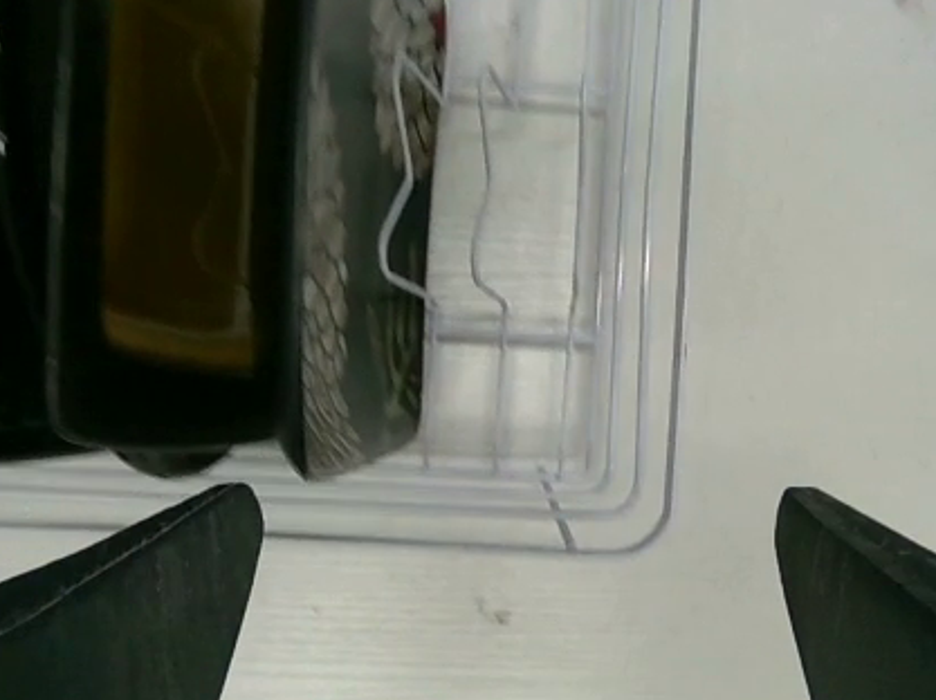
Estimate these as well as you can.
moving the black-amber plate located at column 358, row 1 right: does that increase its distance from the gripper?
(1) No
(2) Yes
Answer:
1
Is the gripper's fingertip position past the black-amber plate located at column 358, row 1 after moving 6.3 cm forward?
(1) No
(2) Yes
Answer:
1
